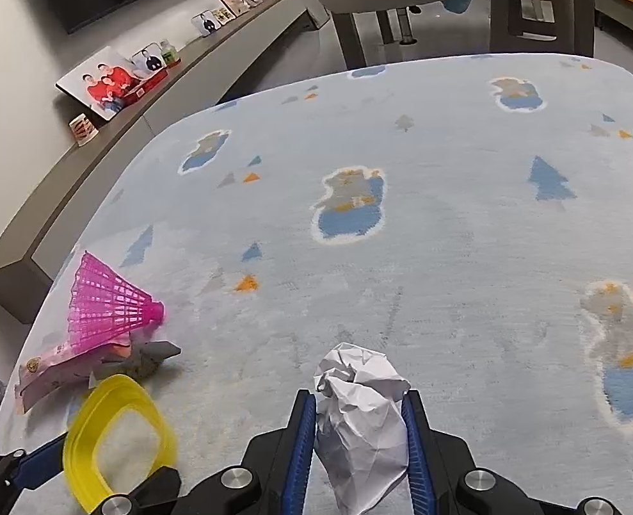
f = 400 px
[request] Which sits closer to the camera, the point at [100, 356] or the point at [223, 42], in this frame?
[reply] the point at [100, 356]
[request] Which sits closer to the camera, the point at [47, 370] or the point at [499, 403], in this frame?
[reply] the point at [499, 403]
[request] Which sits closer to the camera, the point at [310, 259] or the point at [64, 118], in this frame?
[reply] the point at [310, 259]
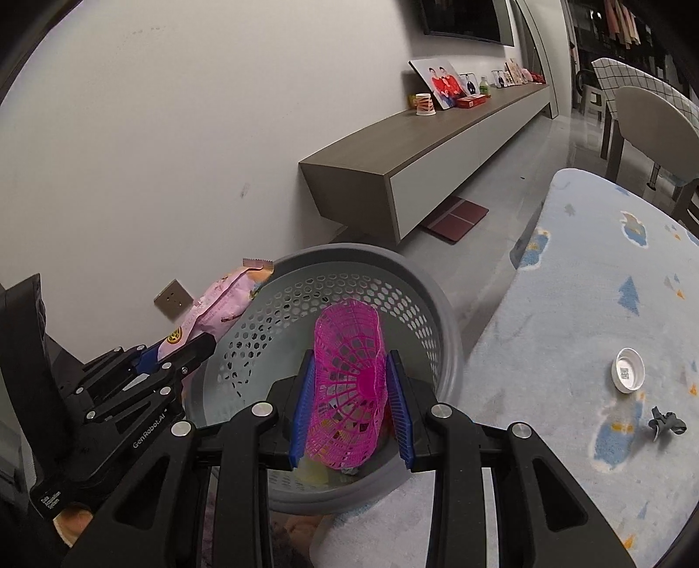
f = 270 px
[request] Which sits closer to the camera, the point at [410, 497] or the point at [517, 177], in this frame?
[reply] the point at [410, 497]
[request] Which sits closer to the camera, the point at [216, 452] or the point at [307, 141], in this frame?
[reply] the point at [216, 452]
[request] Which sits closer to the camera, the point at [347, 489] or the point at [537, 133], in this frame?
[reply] the point at [347, 489]
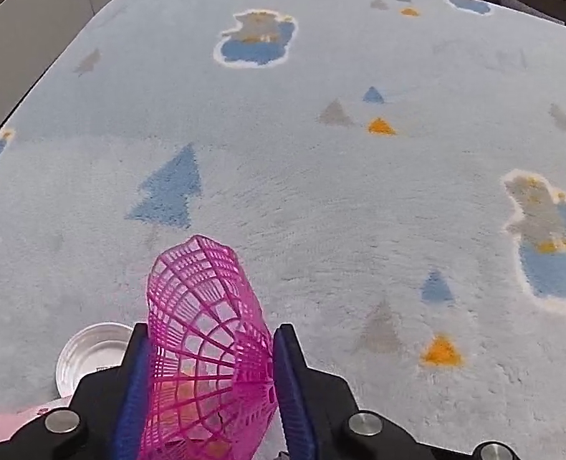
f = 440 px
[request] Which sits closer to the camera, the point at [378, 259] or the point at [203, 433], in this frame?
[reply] the point at [203, 433]
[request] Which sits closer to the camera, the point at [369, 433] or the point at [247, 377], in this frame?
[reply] the point at [369, 433]
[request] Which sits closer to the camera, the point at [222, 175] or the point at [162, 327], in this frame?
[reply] the point at [162, 327]
